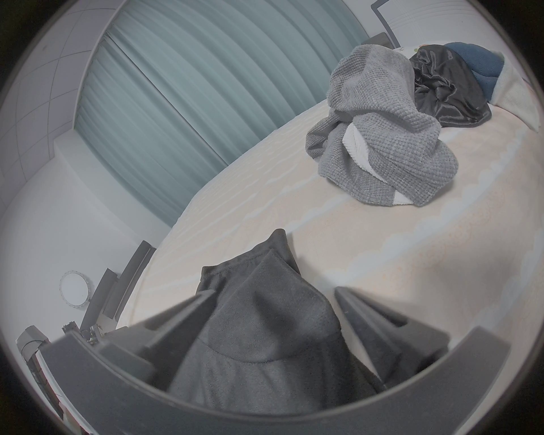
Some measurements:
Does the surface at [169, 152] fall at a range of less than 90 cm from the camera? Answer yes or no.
no

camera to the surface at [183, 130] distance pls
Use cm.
approximately 107.9 cm

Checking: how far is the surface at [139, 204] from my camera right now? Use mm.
approximately 1774 mm

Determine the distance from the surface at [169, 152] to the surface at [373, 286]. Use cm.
approximately 172.6 cm

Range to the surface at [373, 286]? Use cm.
approximately 8.0 cm

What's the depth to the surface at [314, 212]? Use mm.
approximately 163 mm

